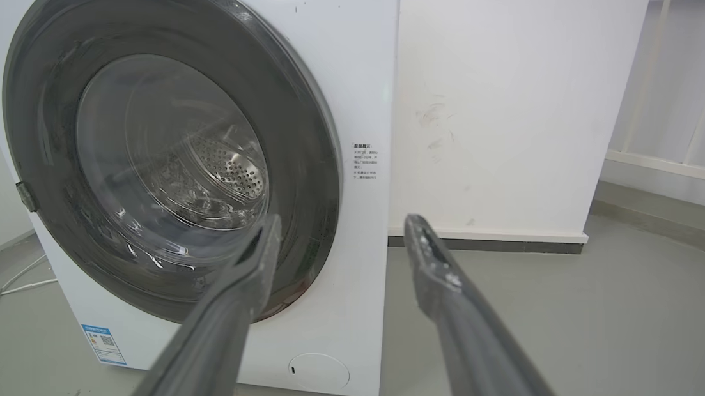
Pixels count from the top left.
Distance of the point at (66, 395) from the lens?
61.6 cm, roughly.
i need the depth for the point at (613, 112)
Roughly 90.8 cm.
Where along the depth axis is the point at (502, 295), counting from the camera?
Roughly 91.6 cm.
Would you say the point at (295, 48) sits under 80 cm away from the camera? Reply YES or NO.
YES
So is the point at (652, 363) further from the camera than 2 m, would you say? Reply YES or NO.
NO
